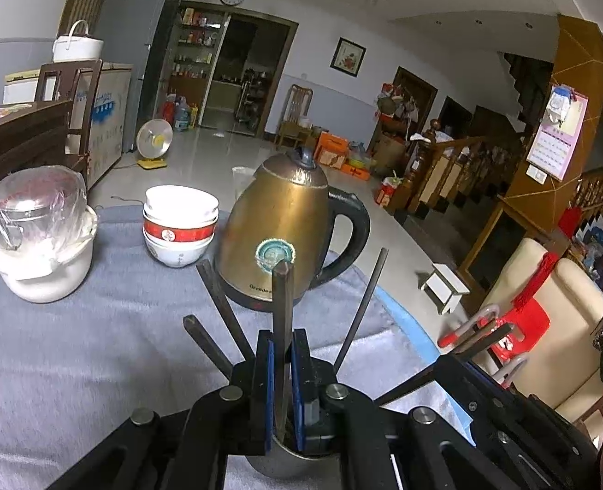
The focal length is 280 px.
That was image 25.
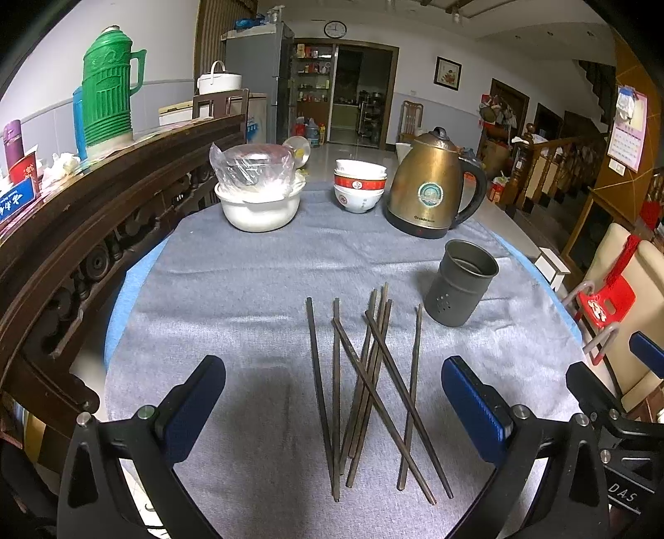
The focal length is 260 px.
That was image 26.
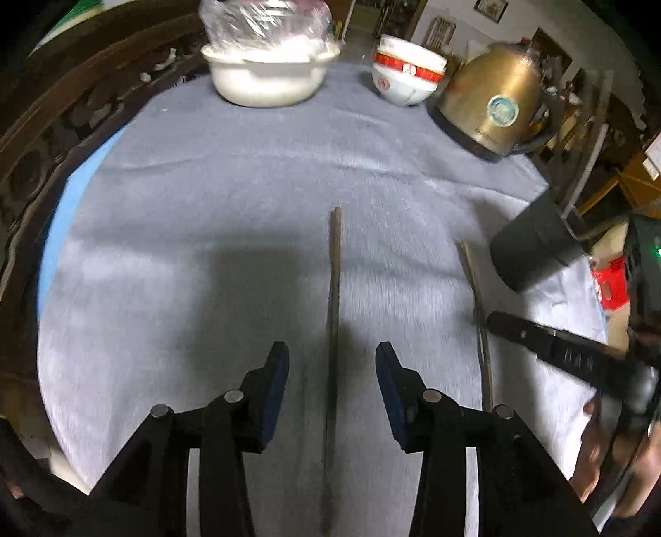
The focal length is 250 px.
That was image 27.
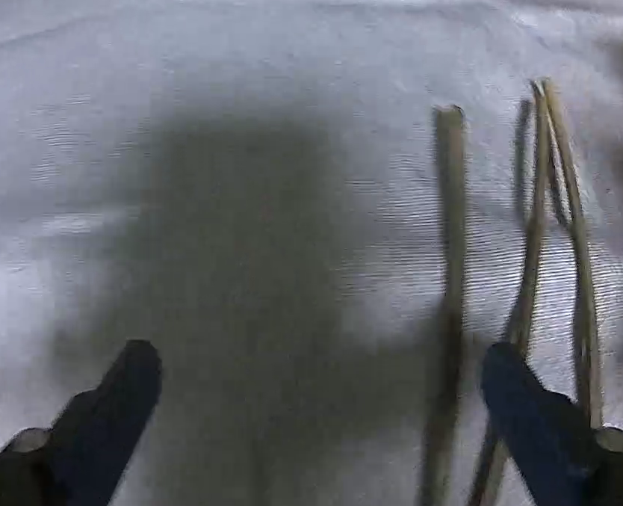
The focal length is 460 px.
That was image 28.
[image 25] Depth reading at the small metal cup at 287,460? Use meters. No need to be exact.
0.18
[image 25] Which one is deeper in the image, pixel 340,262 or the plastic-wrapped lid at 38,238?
pixel 340,262
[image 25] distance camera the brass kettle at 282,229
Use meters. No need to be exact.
0.36
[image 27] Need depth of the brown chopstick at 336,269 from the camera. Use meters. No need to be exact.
0.19
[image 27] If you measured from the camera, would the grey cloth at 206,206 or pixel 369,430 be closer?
pixel 369,430
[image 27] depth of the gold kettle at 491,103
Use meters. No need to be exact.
0.25
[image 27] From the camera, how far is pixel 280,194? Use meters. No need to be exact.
0.21
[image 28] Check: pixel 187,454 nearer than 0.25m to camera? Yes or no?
yes
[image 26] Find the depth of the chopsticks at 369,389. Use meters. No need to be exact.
0.25
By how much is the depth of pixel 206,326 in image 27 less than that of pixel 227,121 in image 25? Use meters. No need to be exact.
4.24
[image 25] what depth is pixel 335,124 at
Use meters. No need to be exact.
4.44
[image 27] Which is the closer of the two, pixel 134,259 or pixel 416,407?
pixel 416,407
